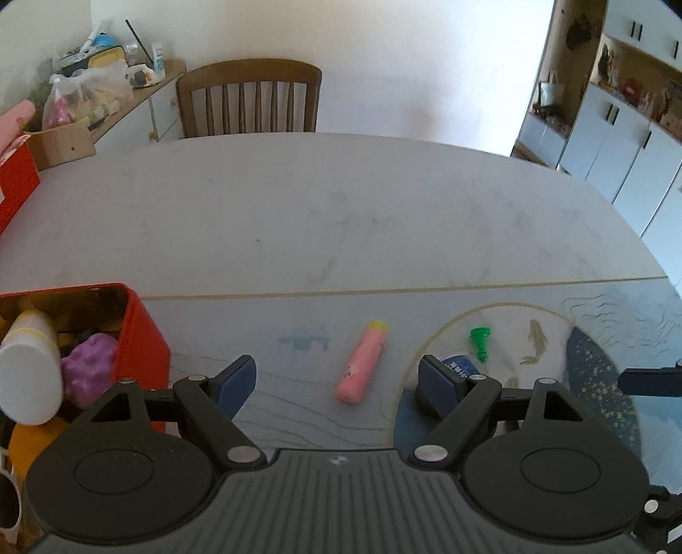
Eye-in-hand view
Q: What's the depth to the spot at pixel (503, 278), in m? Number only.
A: 0.274
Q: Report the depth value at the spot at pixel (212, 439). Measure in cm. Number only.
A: 6.3
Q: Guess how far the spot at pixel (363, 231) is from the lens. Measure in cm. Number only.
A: 29.8
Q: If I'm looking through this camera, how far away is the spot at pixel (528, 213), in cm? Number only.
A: 35.7
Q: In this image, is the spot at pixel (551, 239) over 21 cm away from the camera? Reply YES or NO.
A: YES
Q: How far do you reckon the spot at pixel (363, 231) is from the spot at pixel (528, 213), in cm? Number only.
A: 23.7
